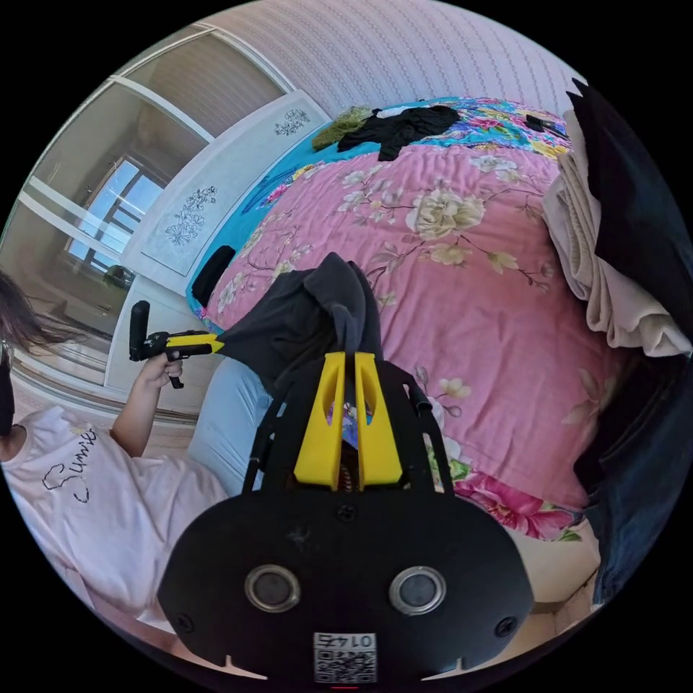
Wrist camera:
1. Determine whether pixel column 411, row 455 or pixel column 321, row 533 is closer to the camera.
pixel column 321, row 533
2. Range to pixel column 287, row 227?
58.4 centimetres
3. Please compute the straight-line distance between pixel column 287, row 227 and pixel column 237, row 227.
56.9 centimetres
